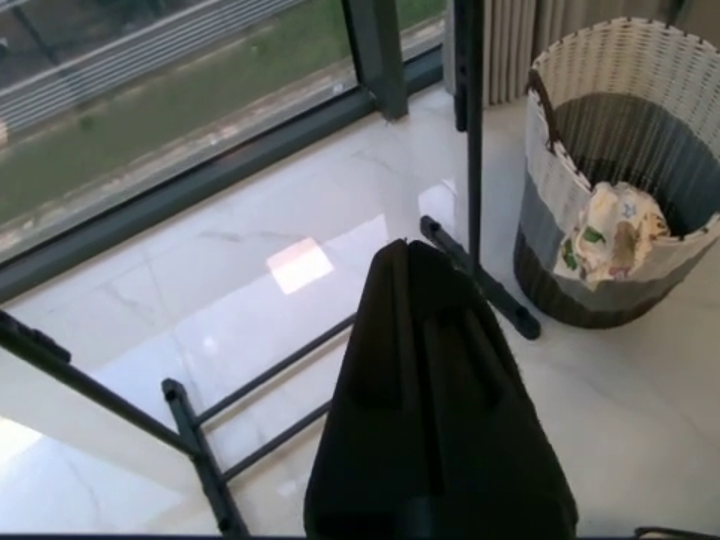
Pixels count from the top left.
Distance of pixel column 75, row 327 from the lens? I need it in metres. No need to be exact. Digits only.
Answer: 1.2
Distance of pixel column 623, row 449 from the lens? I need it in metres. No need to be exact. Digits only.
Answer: 0.9
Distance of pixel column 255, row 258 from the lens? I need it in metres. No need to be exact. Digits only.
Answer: 1.3
